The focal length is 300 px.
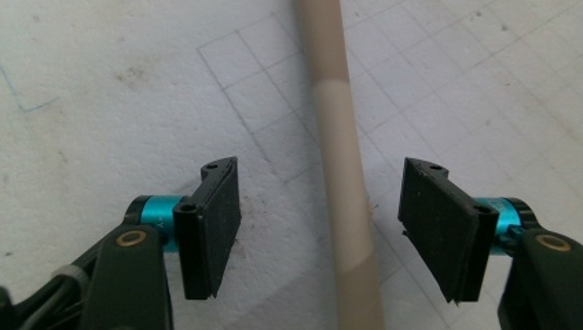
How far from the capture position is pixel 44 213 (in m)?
0.103

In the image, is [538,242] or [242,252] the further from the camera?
[242,252]

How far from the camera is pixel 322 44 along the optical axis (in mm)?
131

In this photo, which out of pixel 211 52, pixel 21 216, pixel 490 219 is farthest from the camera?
pixel 211 52

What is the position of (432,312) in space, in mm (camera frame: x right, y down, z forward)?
(49, 51, 102)

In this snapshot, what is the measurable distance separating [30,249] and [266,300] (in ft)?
0.265

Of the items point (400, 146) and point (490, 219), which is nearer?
point (490, 219)

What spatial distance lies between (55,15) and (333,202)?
14.5 centimetres

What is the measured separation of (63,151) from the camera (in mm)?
111

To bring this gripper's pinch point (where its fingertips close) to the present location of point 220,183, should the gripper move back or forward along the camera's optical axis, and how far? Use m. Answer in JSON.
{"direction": "back", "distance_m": 0.037}

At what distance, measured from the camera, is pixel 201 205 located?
6.5 centimetres

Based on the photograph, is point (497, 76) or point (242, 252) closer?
point (242, 252)

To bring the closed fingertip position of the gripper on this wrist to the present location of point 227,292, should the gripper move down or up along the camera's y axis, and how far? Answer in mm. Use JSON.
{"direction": "down", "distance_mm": 35}

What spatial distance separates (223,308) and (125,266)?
2.01 inches

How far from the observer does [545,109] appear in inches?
5.26

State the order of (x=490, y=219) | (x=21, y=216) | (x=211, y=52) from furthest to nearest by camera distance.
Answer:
(x=211, y=52) → (x=21, y=216) → (x=490, y=219)

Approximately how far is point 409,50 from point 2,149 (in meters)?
0.172

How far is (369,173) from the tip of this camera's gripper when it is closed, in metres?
0.021

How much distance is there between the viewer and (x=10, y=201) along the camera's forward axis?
0.104 metres

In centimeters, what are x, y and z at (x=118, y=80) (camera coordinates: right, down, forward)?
(-7.1, -3.5, 12.3)

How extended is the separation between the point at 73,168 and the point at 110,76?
4.1 cm

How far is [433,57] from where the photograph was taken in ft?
0.455

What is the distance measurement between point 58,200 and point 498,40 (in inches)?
7.98

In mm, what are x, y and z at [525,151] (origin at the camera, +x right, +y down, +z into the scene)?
(99, -6, 126)

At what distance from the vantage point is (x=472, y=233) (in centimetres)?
6.3

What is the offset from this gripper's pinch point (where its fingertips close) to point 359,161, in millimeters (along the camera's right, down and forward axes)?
(17, -9, 3)

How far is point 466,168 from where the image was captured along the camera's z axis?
4.77 inches
